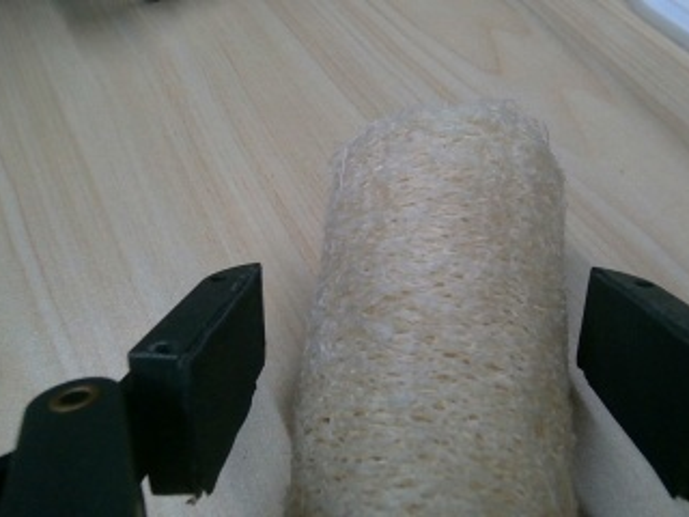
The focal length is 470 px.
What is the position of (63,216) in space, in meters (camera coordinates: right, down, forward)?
(-0.083, -0.012, 0.144)

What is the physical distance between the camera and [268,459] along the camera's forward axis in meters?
0.106

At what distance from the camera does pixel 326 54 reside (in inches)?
6.53

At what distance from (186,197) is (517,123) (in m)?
0.099

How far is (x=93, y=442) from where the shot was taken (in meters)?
0.054

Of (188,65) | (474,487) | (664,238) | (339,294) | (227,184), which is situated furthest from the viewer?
(188,65)

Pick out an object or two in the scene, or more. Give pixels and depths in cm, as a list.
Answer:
- light wooden table (82, 162): 15.3 cm

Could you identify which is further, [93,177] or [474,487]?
[93,177]

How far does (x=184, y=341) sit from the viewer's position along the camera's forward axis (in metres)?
0.066

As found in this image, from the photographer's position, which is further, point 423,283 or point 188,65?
point 188,65

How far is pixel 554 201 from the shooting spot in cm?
8.5

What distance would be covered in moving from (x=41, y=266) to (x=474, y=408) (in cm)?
12.8

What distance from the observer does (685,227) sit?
0.400 ft

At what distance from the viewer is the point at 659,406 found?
68 mm

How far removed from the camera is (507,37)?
0.162 m

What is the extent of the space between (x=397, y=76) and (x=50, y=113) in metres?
0.119

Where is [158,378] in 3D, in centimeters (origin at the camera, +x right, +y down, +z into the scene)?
(-2.4, 1.6, 6.3)

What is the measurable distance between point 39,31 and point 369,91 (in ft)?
0.437
